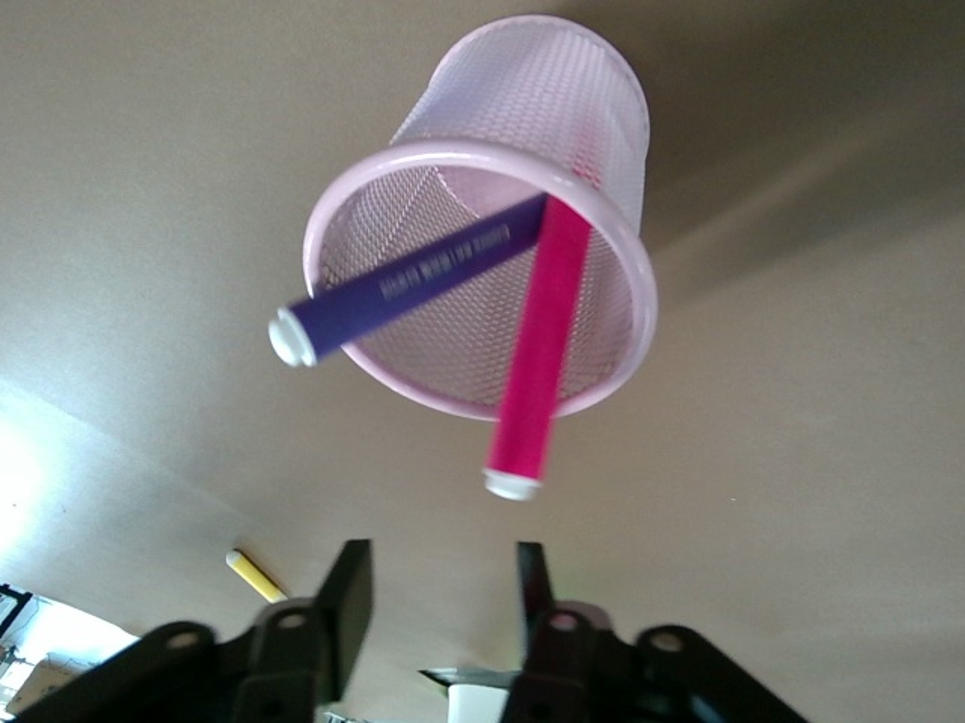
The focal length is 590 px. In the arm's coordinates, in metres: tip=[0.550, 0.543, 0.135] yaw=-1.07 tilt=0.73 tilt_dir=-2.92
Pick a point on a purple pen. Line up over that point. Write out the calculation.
Purple pen: at (422, 274)
Where the gripper would land: (531, 277)
Gap right in the image ≈ -0.016 m
Gap up in the image ≈ 0.067 m
Image right, in the arm's axes = (cos(yaw), sin(yaw)) = (cos(-1.07), sin(-1.07)) = (0.480, -0.877)
Image up, in the arm's axes = (-sin(yaw), cos(yaw)) = (0.877, 0.480)
Move = gap right * image right + gap up * image up = -0.016 * (0.480, -0.877) + 0.067 * (0.877, 0.480) = (0.051, 0.046) m
New position = tip + move = (0.550, 0.543) + (0.051, 0.046) = (0.601, 0.589) m
Distance to move = sqrt(0.051^2 + 0.046^2) = 0.069 m
Lined up to begin with (within 0.02 m)? 0.069 >= 0.02, so no
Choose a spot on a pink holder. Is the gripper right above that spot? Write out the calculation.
Pink holder: at (563, 83)
Where the gripper would land: (531, 277)
Gap right in the image ≈ 0.011 m
Gap up in the image ≈ 0.100 m
Image right, in the arm's axes = (cos(yaw), sin(yaw)) = (cos(-1.07), sin(-1.07)) = (0.480, -0.877)
Image up, in the arm's axes = (-sin(yaw), cos(yaw)) = (0.877, 0.480)
Move = gap right * image right + gap up * image up = 0.011 * (0.480, -0.877) + 0.100 * (0.877, 0.480) = (0.093, 0.038) m
New position = tip + move = (0.550, 0.543) + (0.093, 0.038) = (0.643, 0.581) m
Distance to move = sqrt(0.093^2 + 0.038^2) = 0.100 m
Lined up (within 0.02 m)? 0.100 >= 0.02, so no
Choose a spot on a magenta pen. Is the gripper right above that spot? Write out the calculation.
Magenta pen: at (539, 362)
Where the gripper would land: (531, 277)
Gap right in the image ≈ 0.017 m
Gap up in the image ≈ 0.052 m (measured parallel to the ground, though from here the point appears below the landing spot)
Image right, in the arm's axes = (cos(yaw), sin(yaw)) = (cos(-1.07), sin(-1.07)) = (0.480, -0.877)
Image up, in the arm's axes = (-sin(yaw), cos(yaw)) = (0.877, 0.480)
Move = gap right * image right + gap up * image up = 0.017 * (0.480, -0.877) + 0.052 * (0.877, 0.480) = (0.054, 0.010) m
New position = tip + move = (0.550, 0.543) + (0.054, 0.010) = (0.604, 0.553) m
Distance to move = sqrt(0.054^2 + 0.010^2) = 0.055 m
Lined up (within 0.02 m)? 0.055 >= 0.02, so no
